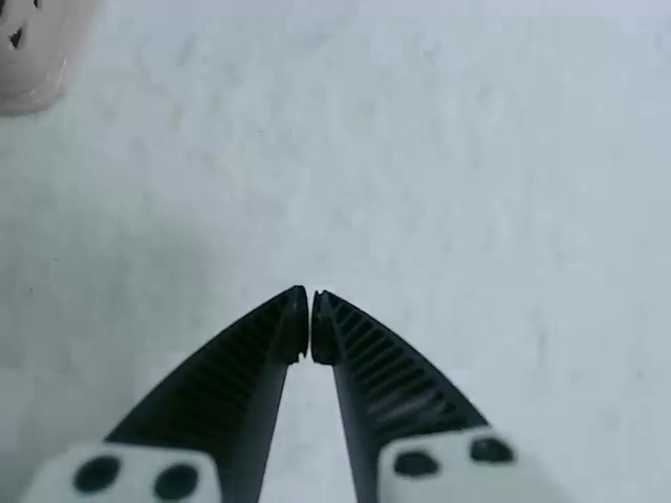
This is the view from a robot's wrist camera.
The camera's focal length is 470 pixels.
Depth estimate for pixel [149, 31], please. Approximately 20.5 centimeters
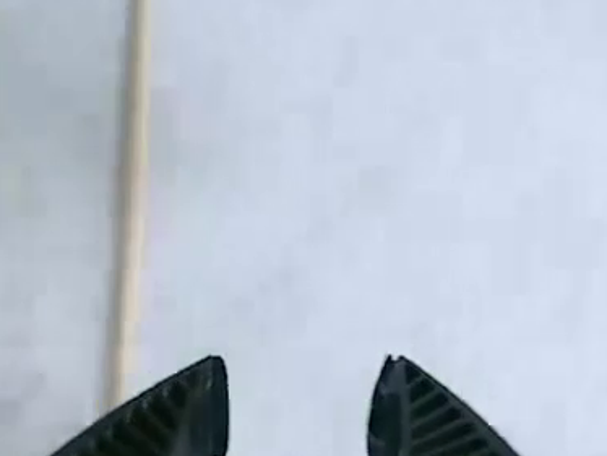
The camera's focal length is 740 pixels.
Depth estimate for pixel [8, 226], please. Approximately 19.8 centimeters
